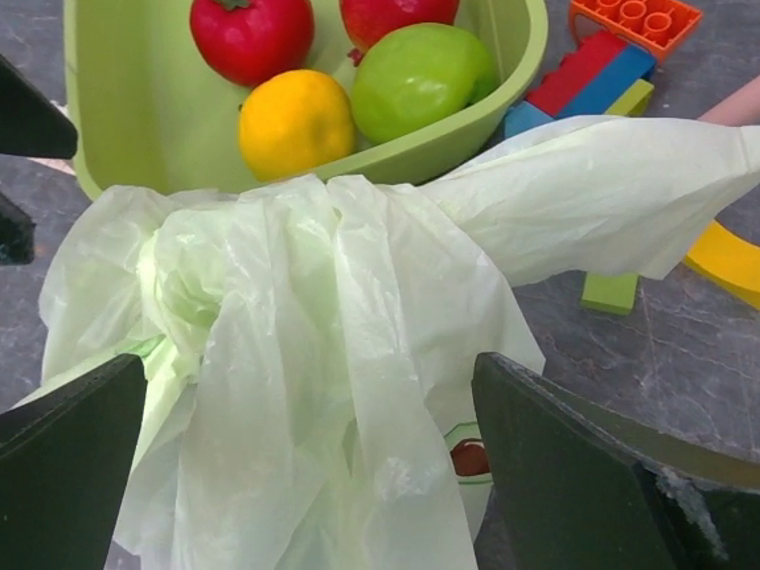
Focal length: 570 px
Question: With a barrier placed midway between the glossy round green fruit @ (426, 73) and the red tomato @ (251, 13), which side of it in the image, left or right, would the arm reach to grab the red tomato @ (251, 13)?
Answer: left

Question: If this image were projected onto a see-through screen, is the red tomato @ (251, 13) on the left or right for viewers on the projector's side?
Answer: left

